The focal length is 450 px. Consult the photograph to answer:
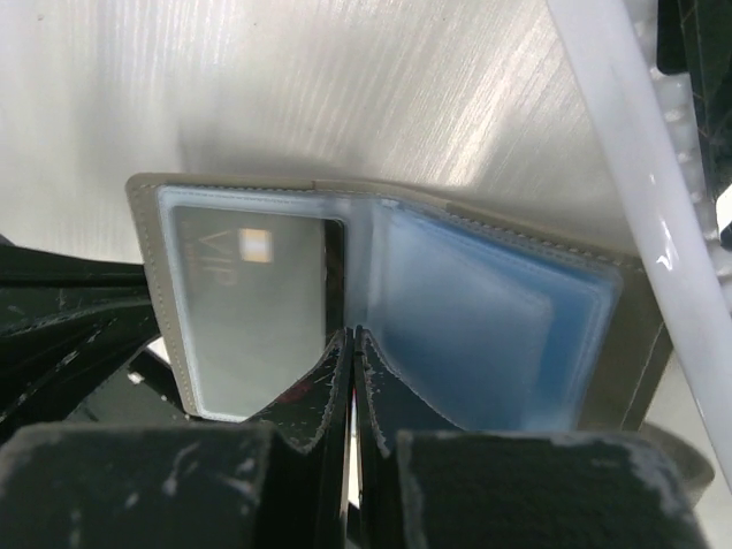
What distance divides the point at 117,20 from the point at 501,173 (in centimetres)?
13.7

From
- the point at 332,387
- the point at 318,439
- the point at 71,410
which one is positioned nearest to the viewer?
the point at 318,439

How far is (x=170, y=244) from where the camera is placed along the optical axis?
0.137m

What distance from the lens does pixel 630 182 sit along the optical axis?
0.098 m

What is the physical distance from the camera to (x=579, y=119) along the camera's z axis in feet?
0.339

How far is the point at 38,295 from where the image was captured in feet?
0.424

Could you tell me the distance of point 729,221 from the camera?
0.291 ft

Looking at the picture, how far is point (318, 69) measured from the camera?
0.127 metres

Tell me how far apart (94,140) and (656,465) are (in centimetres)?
20.7

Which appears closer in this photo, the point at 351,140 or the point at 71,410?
the point at 351,140

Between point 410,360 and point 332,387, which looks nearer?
point 332,387

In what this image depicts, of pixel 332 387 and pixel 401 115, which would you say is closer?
pixel 332 387

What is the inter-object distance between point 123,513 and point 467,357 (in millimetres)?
104

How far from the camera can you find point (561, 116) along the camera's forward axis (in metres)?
0.105

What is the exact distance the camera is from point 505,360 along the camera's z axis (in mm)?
118

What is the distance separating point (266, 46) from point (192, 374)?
0.112 meters

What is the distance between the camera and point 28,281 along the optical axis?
0.427 ft

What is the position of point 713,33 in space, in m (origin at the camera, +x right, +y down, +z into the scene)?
(0.061, -0.042, 0.079)

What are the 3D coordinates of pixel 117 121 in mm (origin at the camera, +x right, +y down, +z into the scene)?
(-94, -58, 170)

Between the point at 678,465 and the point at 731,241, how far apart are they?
71mm

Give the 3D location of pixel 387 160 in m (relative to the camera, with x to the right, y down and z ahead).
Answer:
(0.006, -0.032, 0.128)

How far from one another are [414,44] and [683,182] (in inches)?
2.71

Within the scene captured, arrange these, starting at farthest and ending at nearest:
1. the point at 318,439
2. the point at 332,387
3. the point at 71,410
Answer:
the point at 71,410 > the point at 332,387 > the point at 318,439
